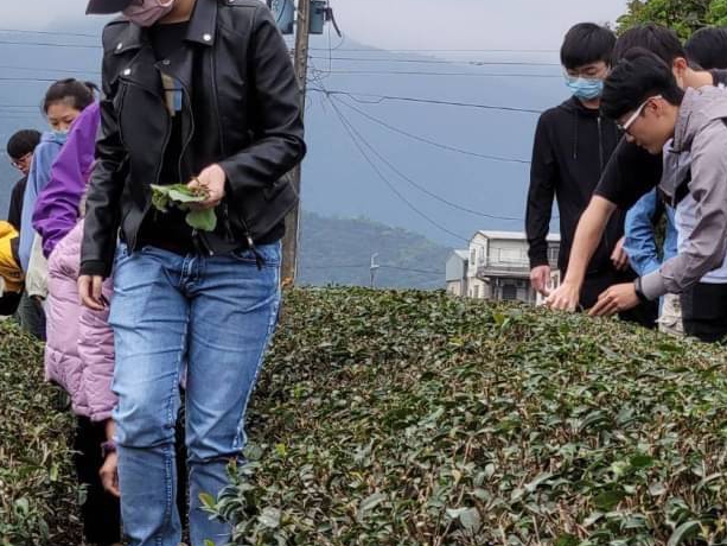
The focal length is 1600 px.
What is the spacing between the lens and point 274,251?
491 centimetres

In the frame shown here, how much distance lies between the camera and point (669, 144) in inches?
237

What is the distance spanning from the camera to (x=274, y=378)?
313 inches

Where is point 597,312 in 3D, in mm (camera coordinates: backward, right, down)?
(-6752, 970, 164)

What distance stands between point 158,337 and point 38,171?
232cm

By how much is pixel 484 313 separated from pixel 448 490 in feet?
12.7

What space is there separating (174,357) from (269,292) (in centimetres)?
36

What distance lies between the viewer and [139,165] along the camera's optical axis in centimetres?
484

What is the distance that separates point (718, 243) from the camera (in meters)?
5.78

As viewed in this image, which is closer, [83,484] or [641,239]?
[83,484]

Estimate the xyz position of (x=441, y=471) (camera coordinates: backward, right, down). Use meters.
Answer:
(-4.19, 0.20, 0.51)

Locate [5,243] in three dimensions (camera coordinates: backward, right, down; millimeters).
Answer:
(-9402, -2121, -170)

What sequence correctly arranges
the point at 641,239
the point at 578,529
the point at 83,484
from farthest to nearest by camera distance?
the point at 641,239 → the point at 83,484 → the point at 578,529

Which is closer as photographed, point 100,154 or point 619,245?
point 100,154

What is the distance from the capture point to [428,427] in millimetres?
4855

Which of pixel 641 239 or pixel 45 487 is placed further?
pixel 641 239

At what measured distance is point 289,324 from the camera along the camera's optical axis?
9.13 metres

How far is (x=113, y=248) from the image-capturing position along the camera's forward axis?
504cm

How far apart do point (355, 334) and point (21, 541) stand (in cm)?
393

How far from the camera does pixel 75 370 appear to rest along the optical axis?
581cm

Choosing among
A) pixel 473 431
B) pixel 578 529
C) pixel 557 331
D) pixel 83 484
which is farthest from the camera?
pixel 557 331

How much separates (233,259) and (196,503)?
77cm

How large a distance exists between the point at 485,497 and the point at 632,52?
252cm
